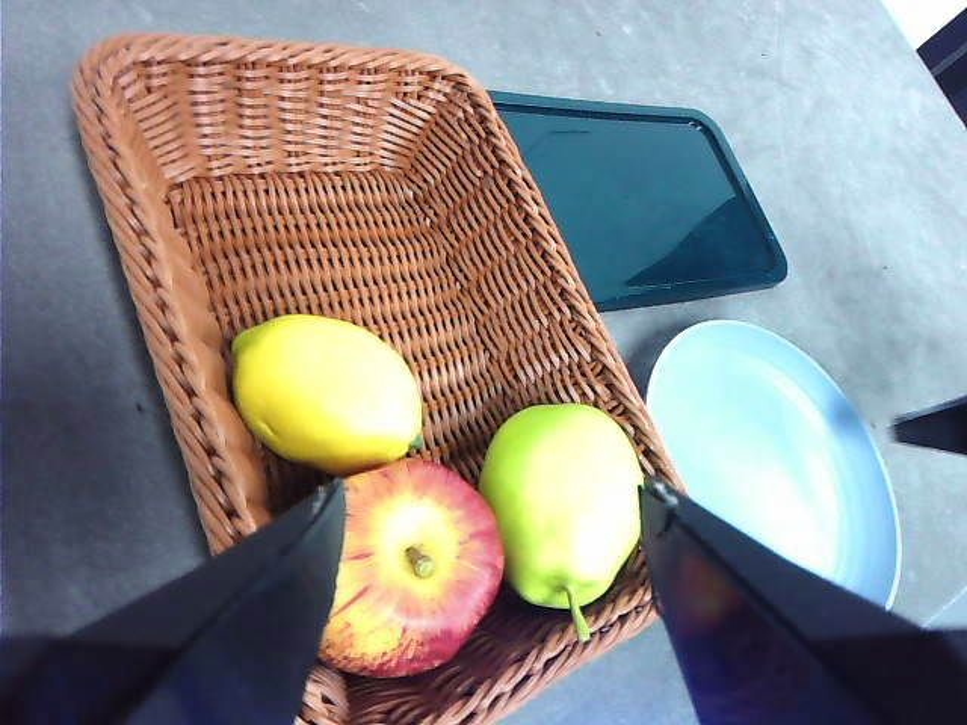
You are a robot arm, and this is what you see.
Seen in this image, does the gripper lie right or left of the lemon?
[a] right
[b] left
a
Suppose the gripper extends 0.055 meters forward. Do the fingertips end up short of the point level with the pear?
[a] Yes
[b] No
a
Quick one: left or right to line the gripper up with the pear?
[a] left
[b] right
b
